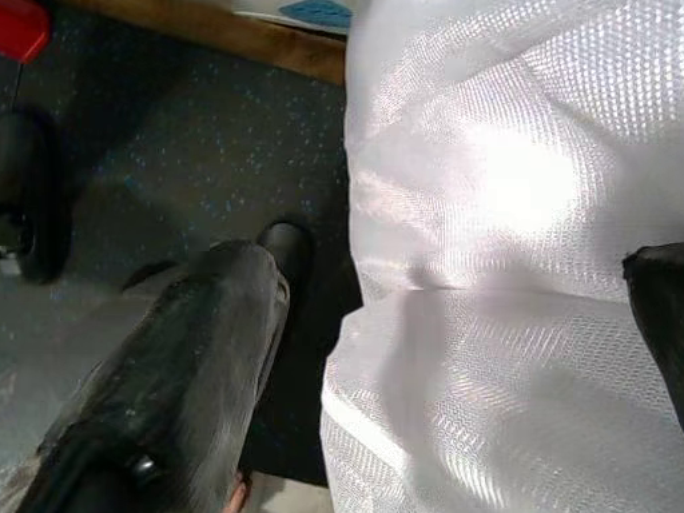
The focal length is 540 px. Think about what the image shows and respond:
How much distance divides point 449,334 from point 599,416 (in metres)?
0.060

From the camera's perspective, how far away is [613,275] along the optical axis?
0.106 meters

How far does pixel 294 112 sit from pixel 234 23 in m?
0.118

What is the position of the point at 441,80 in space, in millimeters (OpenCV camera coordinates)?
(27, -47, 142)

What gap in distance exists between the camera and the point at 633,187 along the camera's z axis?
0.310 ft

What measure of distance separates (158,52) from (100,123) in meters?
0.103

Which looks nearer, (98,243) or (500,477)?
(500,477)

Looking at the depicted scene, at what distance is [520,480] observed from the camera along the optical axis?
109 millimetres

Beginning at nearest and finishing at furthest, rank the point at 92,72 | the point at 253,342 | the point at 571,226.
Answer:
the point at 253,342 → the point at 571,226 → the point at 92,72

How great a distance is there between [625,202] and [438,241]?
0.078m

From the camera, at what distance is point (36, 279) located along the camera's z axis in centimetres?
62.6

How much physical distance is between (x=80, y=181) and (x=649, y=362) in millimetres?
644

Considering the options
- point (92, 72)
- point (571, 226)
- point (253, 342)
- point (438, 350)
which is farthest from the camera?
point (92, 72)

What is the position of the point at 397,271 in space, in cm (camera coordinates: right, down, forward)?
(2.1, 0.6, 20.5)

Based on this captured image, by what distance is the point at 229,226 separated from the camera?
620 mm

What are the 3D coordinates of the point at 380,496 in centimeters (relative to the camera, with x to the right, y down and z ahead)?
(1.1, 7.0, 15.9)

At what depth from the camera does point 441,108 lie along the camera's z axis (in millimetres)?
147

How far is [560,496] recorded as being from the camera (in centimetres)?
10.0

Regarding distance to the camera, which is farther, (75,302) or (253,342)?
(75,302)

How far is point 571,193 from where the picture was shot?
0.111 metres

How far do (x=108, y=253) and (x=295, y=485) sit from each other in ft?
1.204

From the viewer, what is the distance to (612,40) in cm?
8.3

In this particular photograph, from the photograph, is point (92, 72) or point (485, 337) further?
point (92, 72)
